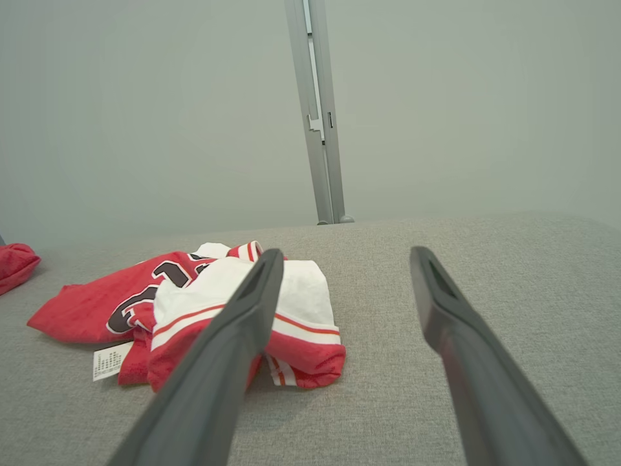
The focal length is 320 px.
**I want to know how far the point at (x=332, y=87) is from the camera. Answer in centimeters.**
approx. 70.8 cm

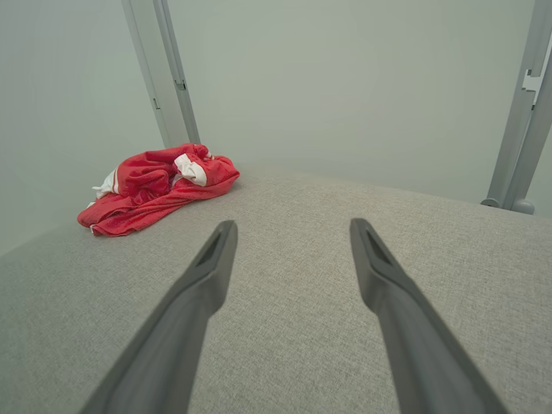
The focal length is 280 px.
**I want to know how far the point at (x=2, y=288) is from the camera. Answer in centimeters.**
approx. 34.5 cm

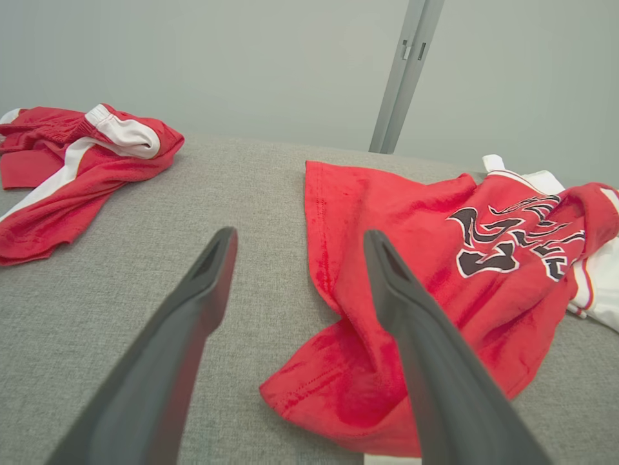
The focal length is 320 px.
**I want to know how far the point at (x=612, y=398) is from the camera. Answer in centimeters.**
approx. 20.9 cm

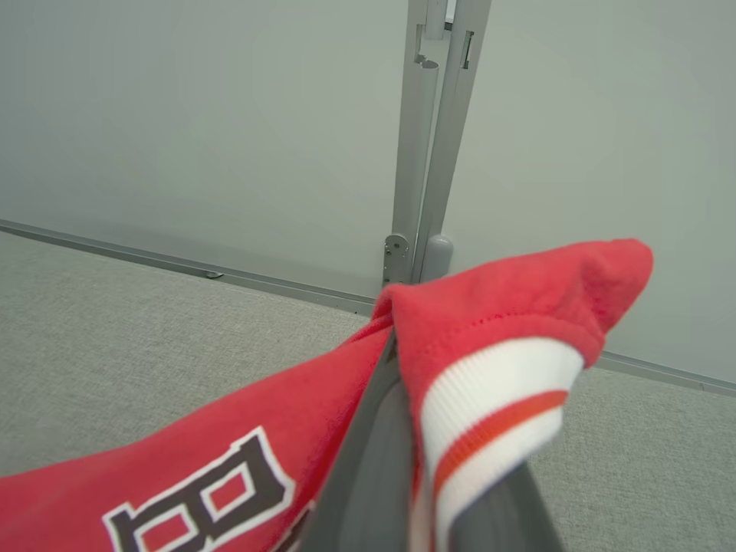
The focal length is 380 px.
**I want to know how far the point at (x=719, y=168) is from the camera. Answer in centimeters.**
approx. 37.6 cm

